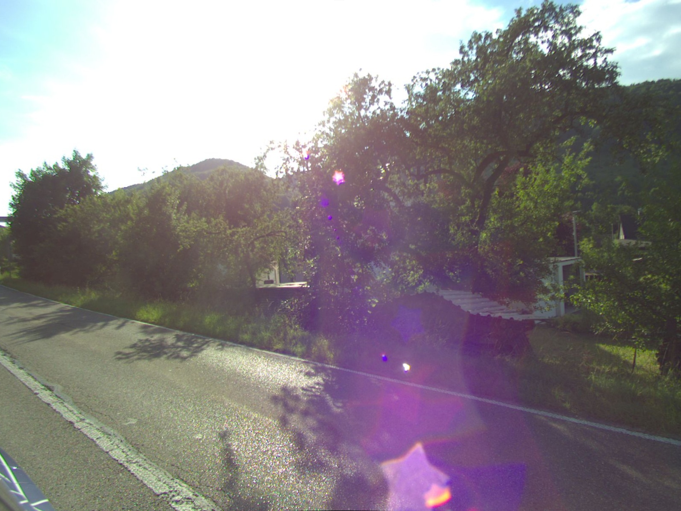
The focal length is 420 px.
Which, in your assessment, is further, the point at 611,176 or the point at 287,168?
the point at 287,168

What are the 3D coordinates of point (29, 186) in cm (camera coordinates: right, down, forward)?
(-2006, -431, 2743)

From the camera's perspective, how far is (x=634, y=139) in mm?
8223

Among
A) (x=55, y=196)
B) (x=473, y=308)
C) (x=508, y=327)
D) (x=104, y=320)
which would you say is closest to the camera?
(x=508, y=327)

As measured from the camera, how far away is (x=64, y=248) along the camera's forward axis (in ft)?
81.0

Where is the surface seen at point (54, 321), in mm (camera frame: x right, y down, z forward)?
(-7127, 1601, 10622)

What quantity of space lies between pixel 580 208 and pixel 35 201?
29981 millimetres

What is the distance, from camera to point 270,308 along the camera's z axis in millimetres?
12704

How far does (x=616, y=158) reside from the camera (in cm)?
784

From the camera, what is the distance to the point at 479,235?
402 inches

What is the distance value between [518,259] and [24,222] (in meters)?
29.2

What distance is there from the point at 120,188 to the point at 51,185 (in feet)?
13.6

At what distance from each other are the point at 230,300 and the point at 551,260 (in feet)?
32.2

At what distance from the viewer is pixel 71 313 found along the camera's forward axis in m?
12.7

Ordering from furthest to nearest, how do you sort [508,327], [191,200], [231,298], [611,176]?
[191,200] > [231,298] > [508,327] > [611,176]

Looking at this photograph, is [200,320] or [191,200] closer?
[200,320]

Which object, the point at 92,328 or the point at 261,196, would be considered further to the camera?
the point at 261,196

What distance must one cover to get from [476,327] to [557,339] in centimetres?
673

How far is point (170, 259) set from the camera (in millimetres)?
17062

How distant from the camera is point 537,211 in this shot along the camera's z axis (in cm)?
1113

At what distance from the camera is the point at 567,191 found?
11.0 m

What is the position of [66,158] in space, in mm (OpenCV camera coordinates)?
(-19134, -6597, 29757)

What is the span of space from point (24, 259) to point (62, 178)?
6107mm
